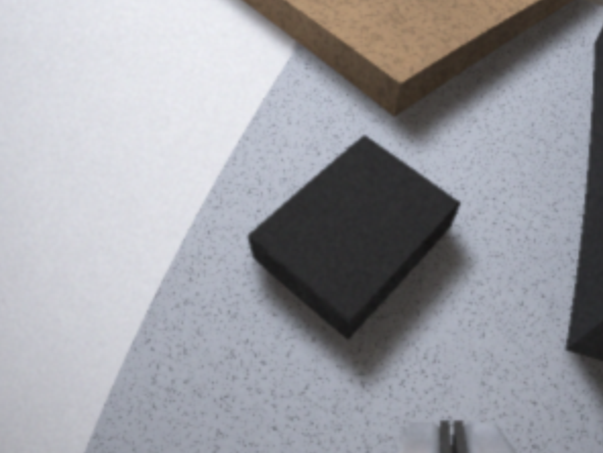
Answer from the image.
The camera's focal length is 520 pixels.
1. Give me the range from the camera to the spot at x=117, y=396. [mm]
190 mm.
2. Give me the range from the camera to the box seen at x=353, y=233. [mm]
200 mm.
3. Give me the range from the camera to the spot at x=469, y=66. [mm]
275 mm.
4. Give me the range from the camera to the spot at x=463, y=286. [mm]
208 mm.
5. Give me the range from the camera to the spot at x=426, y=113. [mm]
257 mm.
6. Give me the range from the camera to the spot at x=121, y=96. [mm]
271 mm.
